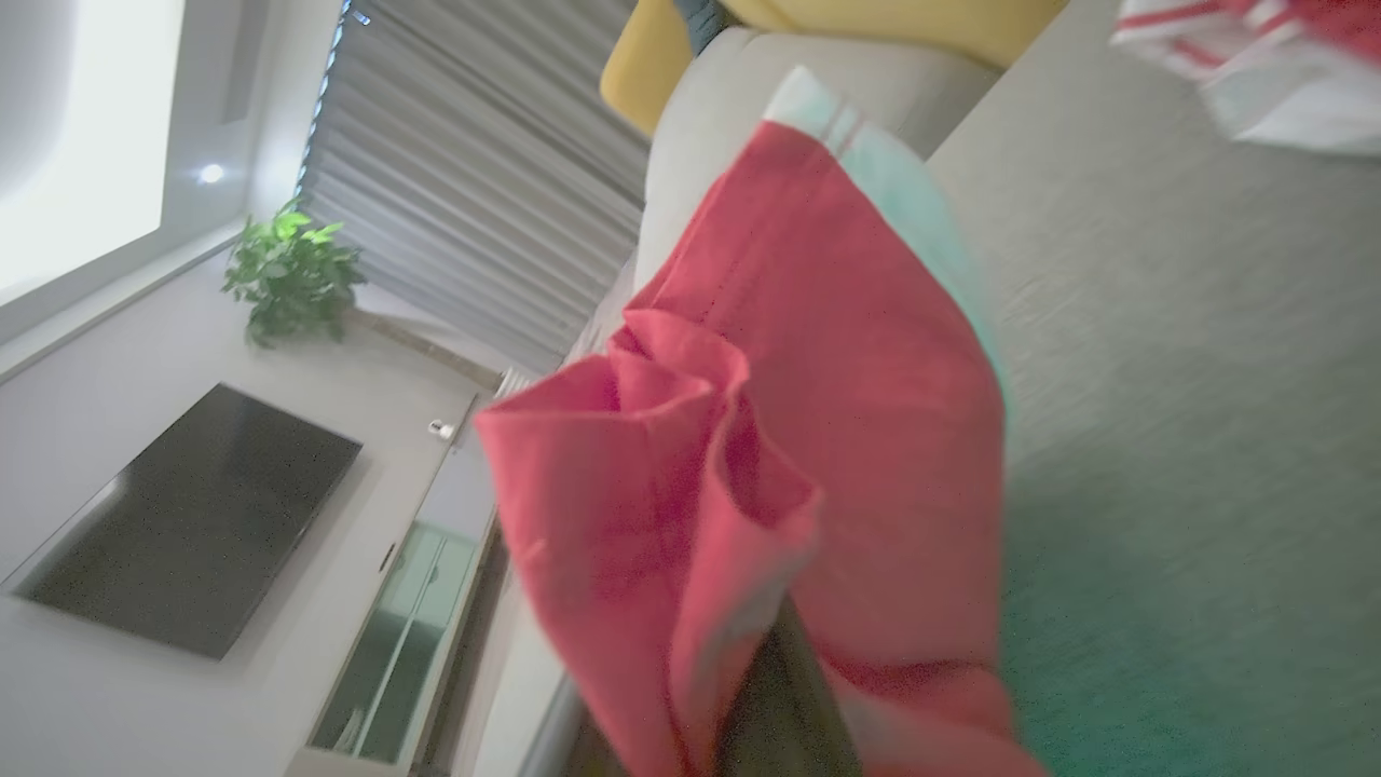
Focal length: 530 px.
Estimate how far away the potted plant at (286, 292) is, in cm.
307.6
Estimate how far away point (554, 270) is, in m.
3.870
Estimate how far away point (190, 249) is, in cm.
306.3
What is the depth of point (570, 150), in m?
3.400
